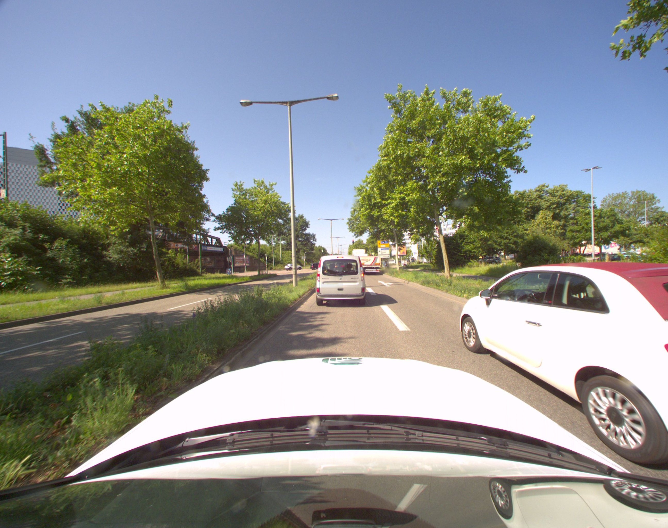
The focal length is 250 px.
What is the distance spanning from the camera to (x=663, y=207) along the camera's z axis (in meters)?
68.0

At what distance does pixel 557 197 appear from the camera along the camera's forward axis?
70.5 meters

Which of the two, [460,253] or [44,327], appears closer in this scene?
[44,327]

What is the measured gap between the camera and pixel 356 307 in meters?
8.38

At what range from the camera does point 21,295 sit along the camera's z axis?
1418 centimetres

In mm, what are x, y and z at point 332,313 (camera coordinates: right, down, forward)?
(-191, 1525, 7521)

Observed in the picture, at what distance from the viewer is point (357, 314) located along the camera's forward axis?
300 inches

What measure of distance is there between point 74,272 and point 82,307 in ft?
54.9

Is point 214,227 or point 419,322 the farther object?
point 214,227

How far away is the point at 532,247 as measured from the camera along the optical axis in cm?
1884

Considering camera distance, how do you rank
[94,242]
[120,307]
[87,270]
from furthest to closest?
[94,242] > [87,270] > [120,307]

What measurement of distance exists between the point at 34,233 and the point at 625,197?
121455 millimetres

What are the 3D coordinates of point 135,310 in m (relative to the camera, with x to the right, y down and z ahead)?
(-7.72, 1.80, 9.49)

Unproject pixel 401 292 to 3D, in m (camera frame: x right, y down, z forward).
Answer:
(3.18, 1.49, 12.75)

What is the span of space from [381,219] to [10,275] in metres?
30.4

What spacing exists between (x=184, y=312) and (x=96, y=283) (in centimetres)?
2087

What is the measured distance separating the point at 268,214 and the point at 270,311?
2590 cm

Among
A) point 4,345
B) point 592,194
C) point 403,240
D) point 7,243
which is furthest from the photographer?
point 592,194

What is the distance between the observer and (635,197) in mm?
71671

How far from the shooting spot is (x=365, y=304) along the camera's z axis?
8431mm

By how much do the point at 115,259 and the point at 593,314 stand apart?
32.2 m

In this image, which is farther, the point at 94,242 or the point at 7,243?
the point at 94,242

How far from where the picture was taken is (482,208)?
45.2ft
